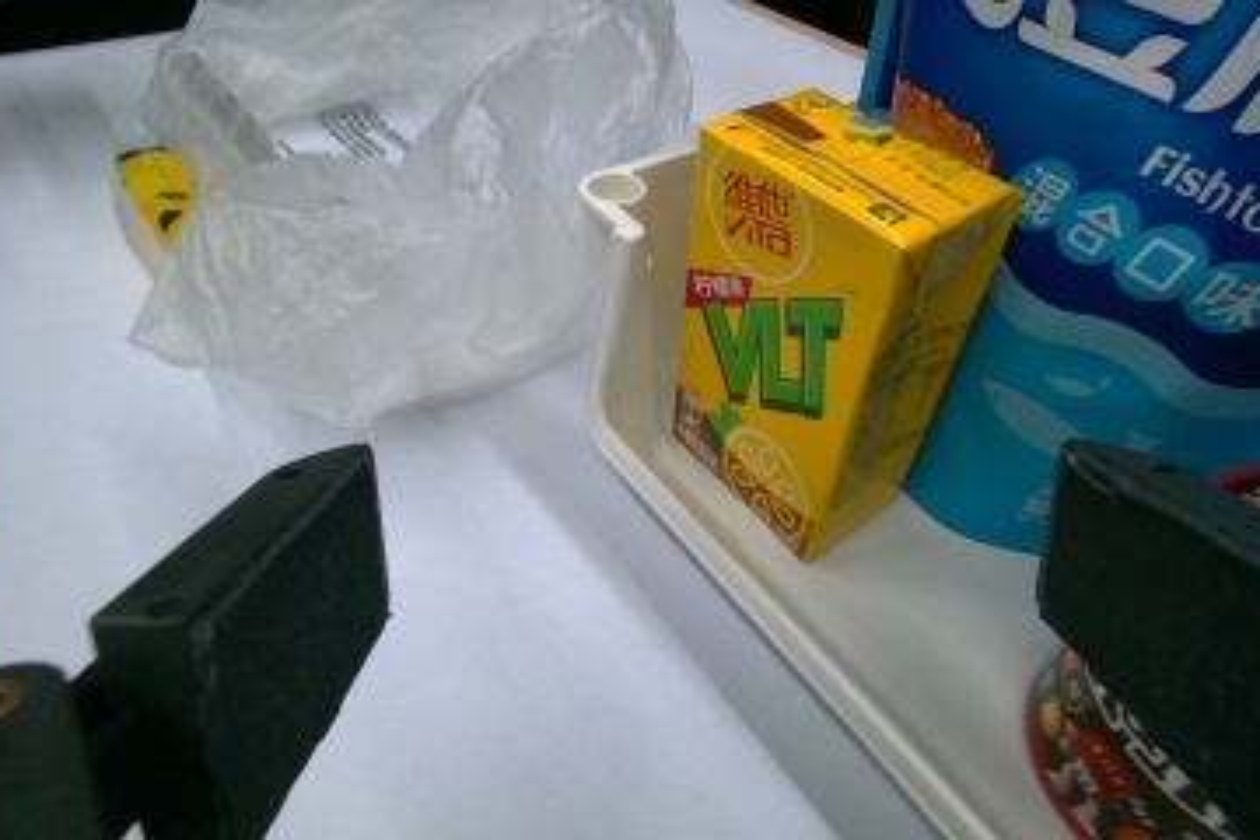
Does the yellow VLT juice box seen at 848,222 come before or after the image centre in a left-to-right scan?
After.
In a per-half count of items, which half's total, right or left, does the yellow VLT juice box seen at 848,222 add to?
Right.
